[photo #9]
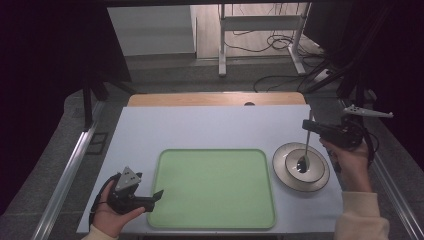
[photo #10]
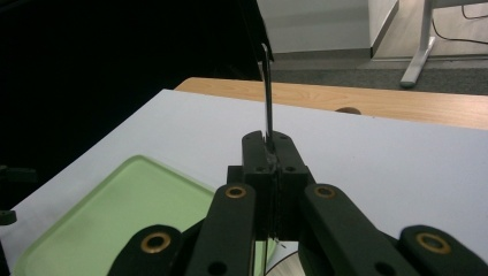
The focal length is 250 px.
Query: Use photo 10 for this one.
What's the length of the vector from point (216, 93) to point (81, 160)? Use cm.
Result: ~37.1 cm
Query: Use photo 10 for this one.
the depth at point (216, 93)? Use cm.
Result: ~67.3 cm
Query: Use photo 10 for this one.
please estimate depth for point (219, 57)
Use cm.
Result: ~160.3 cm
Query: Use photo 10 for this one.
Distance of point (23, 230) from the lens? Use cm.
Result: ~48.2 cm
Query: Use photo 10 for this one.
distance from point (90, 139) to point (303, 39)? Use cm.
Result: ~156.1 cm
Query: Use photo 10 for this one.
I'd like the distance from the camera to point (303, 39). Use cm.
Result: ~187.8 cm
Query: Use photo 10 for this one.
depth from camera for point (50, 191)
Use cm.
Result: ~55.0 cm
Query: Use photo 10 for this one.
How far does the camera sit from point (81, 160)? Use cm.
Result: ~60.5 cm
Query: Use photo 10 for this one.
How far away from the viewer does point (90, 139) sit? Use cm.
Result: ~108.2 cm
